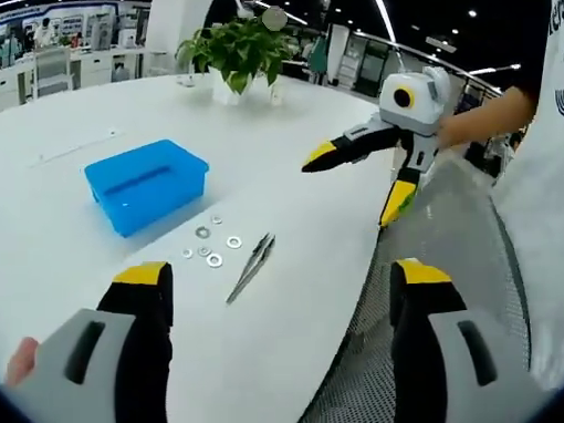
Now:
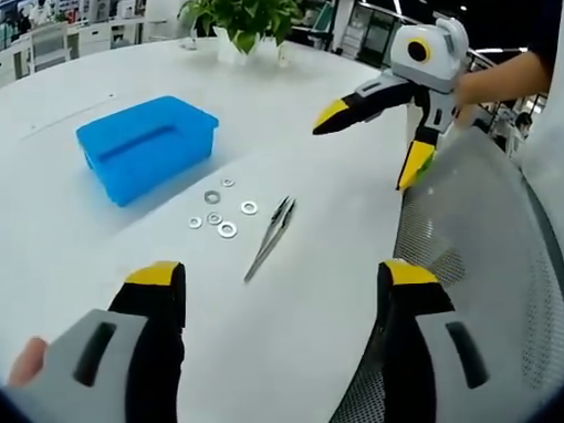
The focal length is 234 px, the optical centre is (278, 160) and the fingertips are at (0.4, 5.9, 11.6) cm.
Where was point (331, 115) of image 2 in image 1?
[319, 155]
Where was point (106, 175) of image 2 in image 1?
[111, 209]
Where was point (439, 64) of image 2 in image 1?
[423, 110]
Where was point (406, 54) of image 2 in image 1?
[392, 101]
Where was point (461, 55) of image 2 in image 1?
[444, 100]
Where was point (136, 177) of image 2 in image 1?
[137, 212]
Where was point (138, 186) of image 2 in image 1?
[139, 220]
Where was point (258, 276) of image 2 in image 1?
[239, 300]
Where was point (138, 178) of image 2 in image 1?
[139, 213]
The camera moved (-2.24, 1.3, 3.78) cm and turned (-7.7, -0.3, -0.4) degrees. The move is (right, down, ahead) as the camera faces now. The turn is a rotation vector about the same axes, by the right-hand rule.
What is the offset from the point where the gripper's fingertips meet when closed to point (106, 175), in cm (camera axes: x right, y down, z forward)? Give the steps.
Match in image 1: (111, 209)
Lens distortion: too large to triangulate
Depth by eye ~ 18.0 cm
Right of the camera ~ -16.5 cm
Down from the camera ~ 1.4 cm
From the fingertips = (right, down, depth) - fingertips = (-16.5, 1.4, 18.0) - (0.4, 5.9, 11.6) = (-16.9, -4.5, 6.4) cm
If I closed now, would that point be between the fingertips? no
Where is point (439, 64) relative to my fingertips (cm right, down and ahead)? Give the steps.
Match in image 1: (423, 110)
Lens distortion: too large to triangulate
Depth by eye ~ 17.7 cm
Right of the camera ~ 16.1 cm
Down from the camera ~ -9.6 cm
From the fingertips = (right, down, depth) - fingertips = (16.1, -9.6, 17.7) - (0.4, 5.9, 11.6) = (15.7, -15.5, 6.1) cm
If I closed now, would that point be between the fingertips? no
